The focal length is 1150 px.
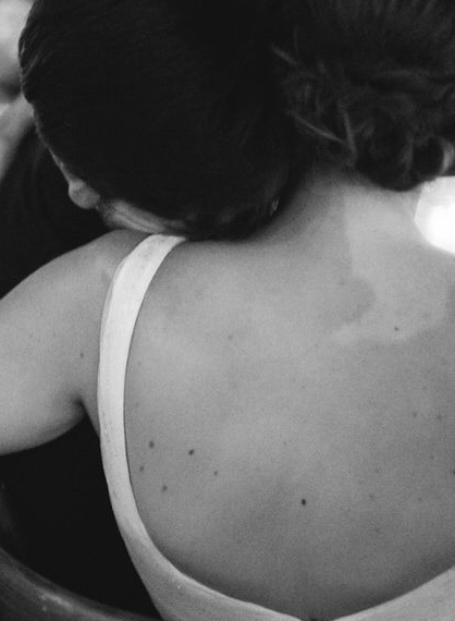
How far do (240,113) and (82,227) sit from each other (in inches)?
10.2

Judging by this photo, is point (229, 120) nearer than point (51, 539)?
Yes

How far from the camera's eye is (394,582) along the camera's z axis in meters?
1.04

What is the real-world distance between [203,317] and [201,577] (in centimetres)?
24

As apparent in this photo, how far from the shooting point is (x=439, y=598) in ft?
3.42

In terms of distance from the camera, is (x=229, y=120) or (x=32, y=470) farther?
(x=32, y=470)

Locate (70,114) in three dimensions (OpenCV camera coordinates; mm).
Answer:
(-129, -161, 937)

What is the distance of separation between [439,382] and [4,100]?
2.58 meters

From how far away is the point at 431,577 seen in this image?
1.05 metres

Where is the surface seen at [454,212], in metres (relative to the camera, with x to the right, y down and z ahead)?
(0.40, -0.17, 2.04)

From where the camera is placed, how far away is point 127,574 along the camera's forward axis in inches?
45.0

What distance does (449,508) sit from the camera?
101 centimetres

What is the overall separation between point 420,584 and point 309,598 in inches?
3.9

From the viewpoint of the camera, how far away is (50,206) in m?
1.14

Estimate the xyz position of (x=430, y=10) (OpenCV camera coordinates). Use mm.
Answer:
(161, -238, 914)

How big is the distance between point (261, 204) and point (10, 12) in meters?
2.88

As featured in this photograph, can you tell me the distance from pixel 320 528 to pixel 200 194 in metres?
0.30

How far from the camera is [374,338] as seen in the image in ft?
3.20

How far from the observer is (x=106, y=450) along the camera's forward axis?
3.25 feet

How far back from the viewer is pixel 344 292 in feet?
3.21
